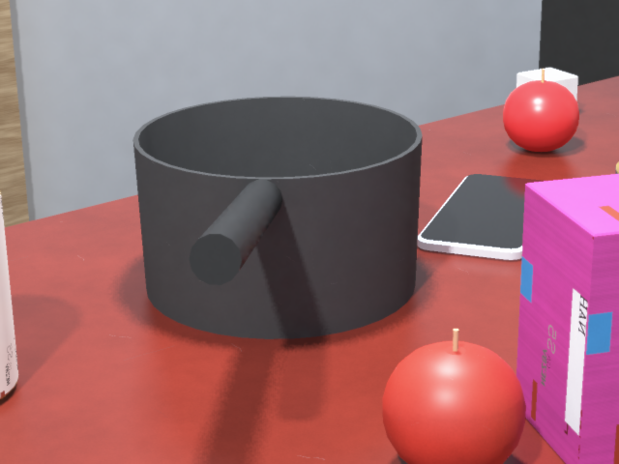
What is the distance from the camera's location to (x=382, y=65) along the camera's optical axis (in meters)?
3.232

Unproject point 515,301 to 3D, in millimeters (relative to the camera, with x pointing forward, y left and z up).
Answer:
(805, -122, -41)

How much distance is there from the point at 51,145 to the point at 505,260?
2.350 meters

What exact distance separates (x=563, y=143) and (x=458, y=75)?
88.76 inches

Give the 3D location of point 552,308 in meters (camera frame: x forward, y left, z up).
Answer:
(0.624, -0.112, -0.035)

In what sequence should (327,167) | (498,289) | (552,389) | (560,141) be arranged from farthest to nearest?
(560,141) > (327,167) > (498,289) > (552,389)

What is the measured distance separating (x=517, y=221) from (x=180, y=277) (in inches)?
10.07

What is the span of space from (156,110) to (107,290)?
2.334 meters

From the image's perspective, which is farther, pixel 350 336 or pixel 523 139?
pixel 523 139

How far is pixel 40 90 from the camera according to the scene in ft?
9.985

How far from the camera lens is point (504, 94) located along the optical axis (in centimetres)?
333.9

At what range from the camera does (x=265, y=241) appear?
2.417ft

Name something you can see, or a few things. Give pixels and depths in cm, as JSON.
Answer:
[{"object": "pot", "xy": [316, 230], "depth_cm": 73.7}]

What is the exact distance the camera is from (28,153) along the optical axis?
3.085 meters

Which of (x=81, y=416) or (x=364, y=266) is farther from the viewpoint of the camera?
(x=364, y=266)

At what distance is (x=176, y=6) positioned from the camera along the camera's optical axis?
10.031ft

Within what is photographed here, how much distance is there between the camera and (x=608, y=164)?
1.047 metres

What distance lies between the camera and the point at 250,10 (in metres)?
3.104
